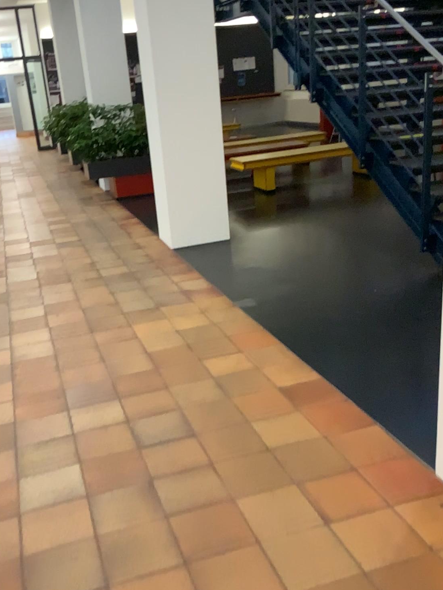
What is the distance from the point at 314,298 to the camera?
4.33 m

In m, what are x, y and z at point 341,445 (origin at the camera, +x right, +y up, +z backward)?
(0.49, -0.62, -2.63)

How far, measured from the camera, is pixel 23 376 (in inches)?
138

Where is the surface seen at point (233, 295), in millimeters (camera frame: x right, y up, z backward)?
(85, -2, -4537)

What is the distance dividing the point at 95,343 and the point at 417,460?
2.10 metres

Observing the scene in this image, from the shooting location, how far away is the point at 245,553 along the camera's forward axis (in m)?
2.06

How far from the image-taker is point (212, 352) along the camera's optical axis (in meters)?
3.62

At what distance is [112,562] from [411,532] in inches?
38.8

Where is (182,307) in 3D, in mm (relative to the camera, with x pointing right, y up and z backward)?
(-270, -85, -4384)

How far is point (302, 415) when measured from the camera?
288cm

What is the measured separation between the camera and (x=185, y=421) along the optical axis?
9.50 ft

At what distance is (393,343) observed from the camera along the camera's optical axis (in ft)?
11.6

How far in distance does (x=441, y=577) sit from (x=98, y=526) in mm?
1139

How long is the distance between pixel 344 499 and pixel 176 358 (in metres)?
1.51

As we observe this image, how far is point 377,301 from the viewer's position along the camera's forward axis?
415cm

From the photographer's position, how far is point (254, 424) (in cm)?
283
